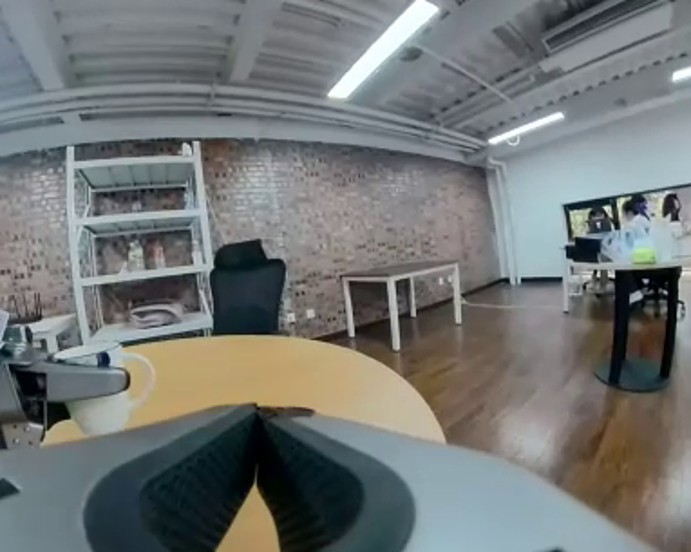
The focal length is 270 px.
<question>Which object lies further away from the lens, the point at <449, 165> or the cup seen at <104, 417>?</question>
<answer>the point at <449, 165></answer>
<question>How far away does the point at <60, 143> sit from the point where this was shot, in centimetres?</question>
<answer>about 136.5 centimetres</answer>
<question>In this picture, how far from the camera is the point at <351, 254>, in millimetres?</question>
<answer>about 3194 millimetres</answer>
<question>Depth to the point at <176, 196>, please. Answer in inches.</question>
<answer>about 79.9 inches</answer>
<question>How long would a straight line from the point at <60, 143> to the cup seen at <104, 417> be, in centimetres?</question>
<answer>about 276.1 centimetres</answer>
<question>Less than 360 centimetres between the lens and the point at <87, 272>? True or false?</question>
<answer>true</answer>
